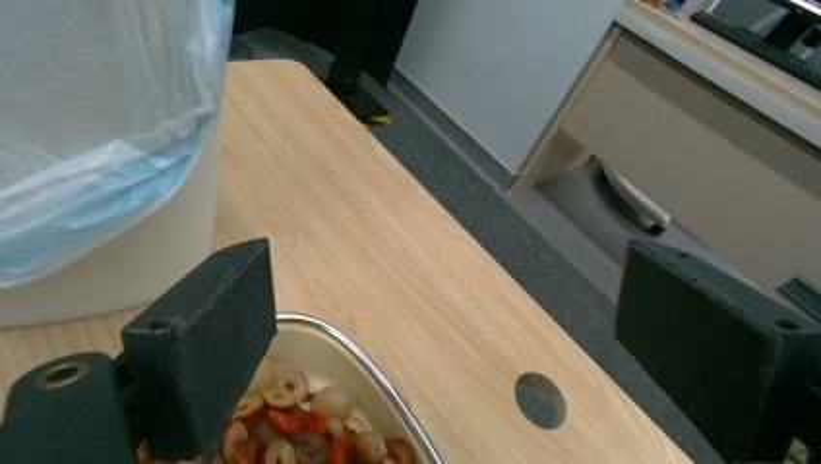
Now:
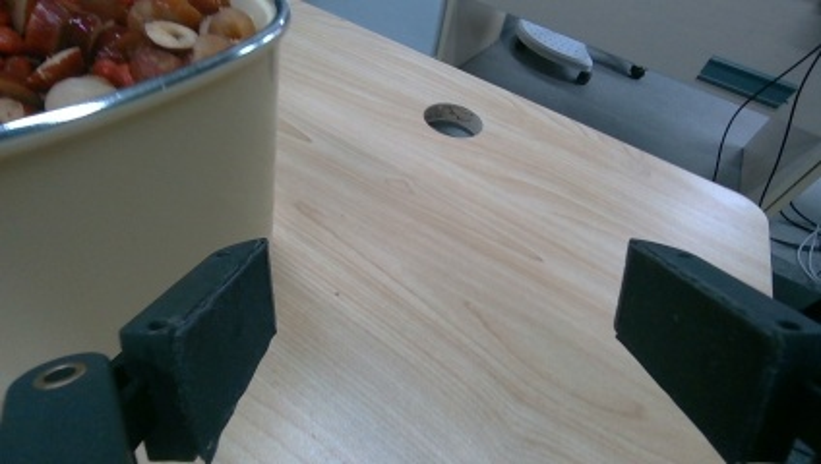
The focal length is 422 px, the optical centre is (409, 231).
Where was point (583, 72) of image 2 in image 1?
[658, 225]
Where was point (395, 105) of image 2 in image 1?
[491, 366]
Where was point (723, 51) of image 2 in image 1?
[811, 275]
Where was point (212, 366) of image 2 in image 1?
on the gripper
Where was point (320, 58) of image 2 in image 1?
[435, 283]
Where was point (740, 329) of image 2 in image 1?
on the gripper
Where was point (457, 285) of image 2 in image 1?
out of view
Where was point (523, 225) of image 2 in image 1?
out of view
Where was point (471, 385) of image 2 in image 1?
out of view
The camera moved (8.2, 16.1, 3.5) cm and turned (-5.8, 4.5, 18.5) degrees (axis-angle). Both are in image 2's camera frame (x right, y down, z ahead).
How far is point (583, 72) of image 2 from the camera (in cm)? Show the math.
In image 1: (658, 225)
Lens distortion: small
With the camera's turn undone = (658, 225) rotated by (5.8, -4.5, -18.5) degrees = (598, 112)
Disparity in y = 112 - 72 = 40 px
Pixels from centre = 112 - 231 = -119 px
Depth = (focal length × move down - pixels from centre × move ahead) / disparity = (422 × 16.1 - (-119) × 3.5) / 40 = (6794.2 - (-416.5)) / 40 = 7210.7 / 40 = 180.3 cm
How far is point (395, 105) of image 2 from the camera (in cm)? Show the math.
In image 1: (491, 366)
Lens distortion: small
With the camera's turn undone = (491, 366) rotated by (5.8, -4.5, -18.5) degrees = (486, 293)
Disparity in y = 293 - 105 = 188 px
Pixels from centre = 293 - 231 = 62 px
Depth = (focal length × move down - pixels from centre × move ahead) / disparity = (422 × 16.1 - 62 × 3.5) / 188 = (6794.2 - 217) / 188 = 6577.2 / 188 = 35.0 cm
